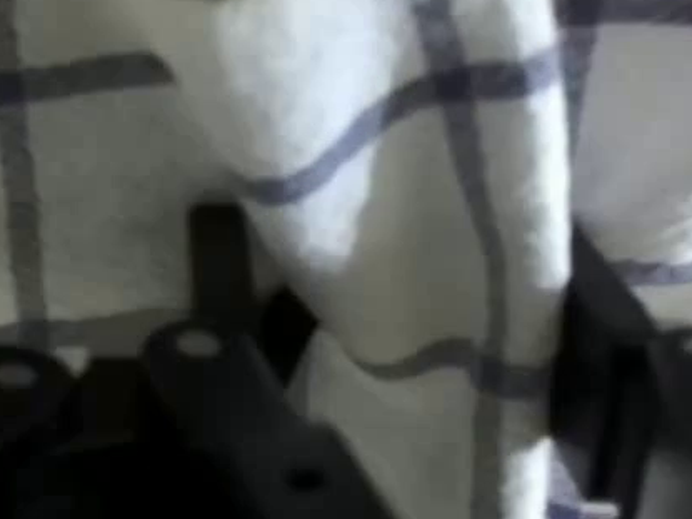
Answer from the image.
Q1. Judging by depth only, is the surface at [472, 449] nearer to the viewer than the surface at [437, 34]?
A) No
B) Yes
A1. A

Q2. If I'm looking through this camera, how far away is the surface at [157, 152]?
A) 9.1 cm
B) 15.4 cm
C) 26.0 cm
A2. B

Q3. At what distance from the camera does the surface at [626, 476] appear?
A) 6.7 cm
B) 14.3 cm
A3. B

Q4. Estimate the real-world distance between the surface at [631, 82] and the surface at [626, 476].
A) 13.0 cm
B) 21.2 cm
C) 7.9 cm
D) 4.9 cm
A4. D

Q5. Would you say the surface at [497, 70] sits under 20 cm away from the camera?
A) Yes
B) No
A5. A

Q6. Tell me the distance between the camera and the surface at [631, 82].
A) 15.8 cm
B) 7.3 cm
C) 10.8 cm
A6. A

Q7. Tell me the distance from the viewpoint to the surface at [382, 372].
A) 16.1 cm
B) 7.9 cm
A7. A

